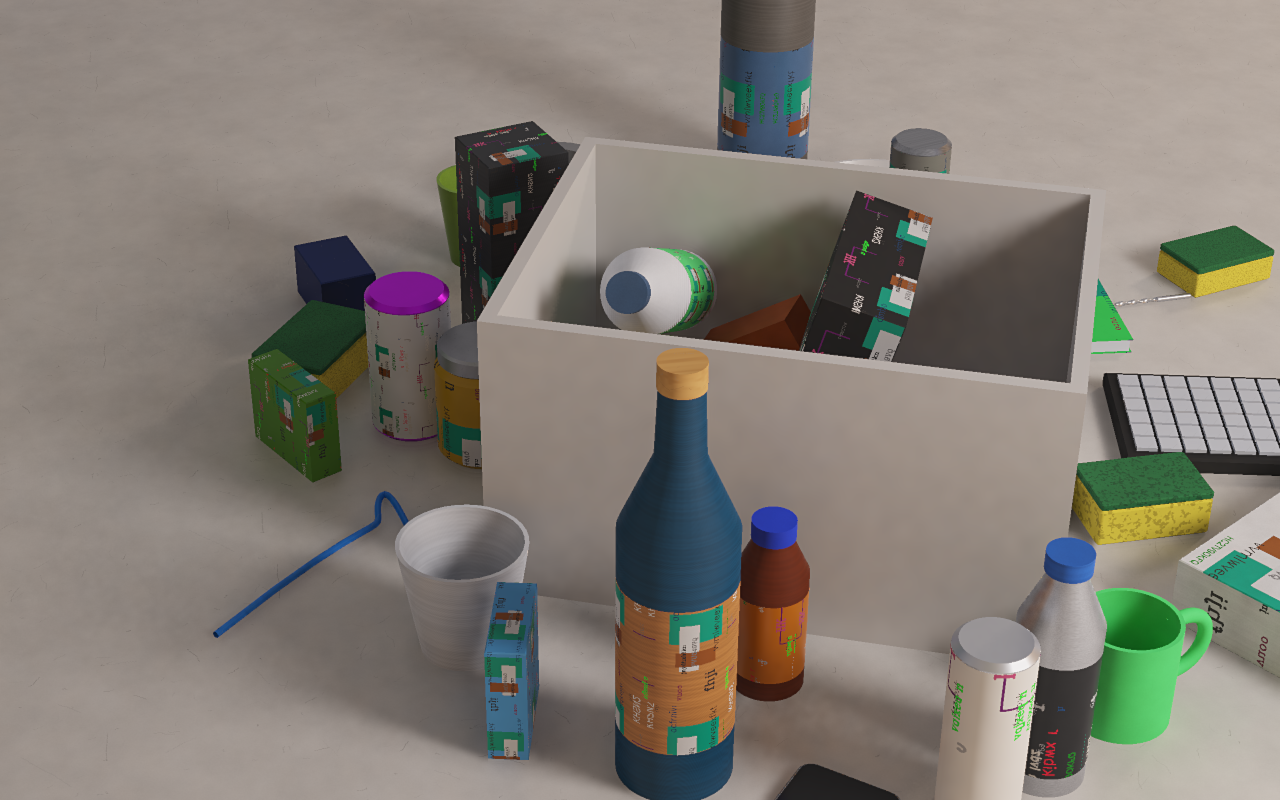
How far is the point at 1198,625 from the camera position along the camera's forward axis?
4.715 ft

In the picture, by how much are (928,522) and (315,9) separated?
131.7 cm

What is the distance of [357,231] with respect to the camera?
6.645 ft

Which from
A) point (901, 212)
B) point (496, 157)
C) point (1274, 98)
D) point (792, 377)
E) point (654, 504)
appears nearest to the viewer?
point (654, 504)

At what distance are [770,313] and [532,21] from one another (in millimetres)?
916

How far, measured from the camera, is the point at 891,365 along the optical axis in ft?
4.566

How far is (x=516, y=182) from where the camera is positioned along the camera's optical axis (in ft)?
5.696

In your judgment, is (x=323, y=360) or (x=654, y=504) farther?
(x=323, y=360)

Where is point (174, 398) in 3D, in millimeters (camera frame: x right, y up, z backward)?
(-381, 1, -1769)

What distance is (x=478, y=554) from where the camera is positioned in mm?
1502

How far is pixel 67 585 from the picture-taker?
155.0 centimetres

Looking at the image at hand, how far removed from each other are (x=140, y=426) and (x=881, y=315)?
623 mm

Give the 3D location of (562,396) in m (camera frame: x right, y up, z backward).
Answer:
(-0.052, 0.002, -1.452)

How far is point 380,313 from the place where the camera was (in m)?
1.656

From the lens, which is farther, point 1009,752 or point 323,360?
point 323,360

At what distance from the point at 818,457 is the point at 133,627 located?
0.493 m

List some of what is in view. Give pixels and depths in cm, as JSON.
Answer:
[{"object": "bottle", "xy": [1063, 667], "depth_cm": 131.3}, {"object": "sponge", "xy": [1215, 261], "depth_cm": 192.4}]

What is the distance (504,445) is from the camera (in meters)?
1.484
